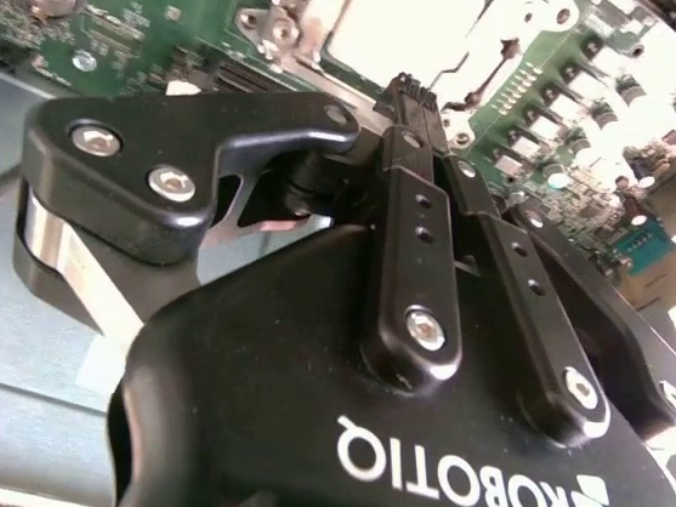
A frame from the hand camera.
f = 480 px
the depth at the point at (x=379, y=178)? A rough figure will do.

12 cm

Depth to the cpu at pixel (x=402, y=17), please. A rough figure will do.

16 cm

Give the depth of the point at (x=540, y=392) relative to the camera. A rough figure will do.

8 cm

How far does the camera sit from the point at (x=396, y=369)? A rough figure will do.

7 cm

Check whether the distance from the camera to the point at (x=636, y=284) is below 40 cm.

yes

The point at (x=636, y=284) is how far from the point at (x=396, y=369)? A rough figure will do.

21 cm

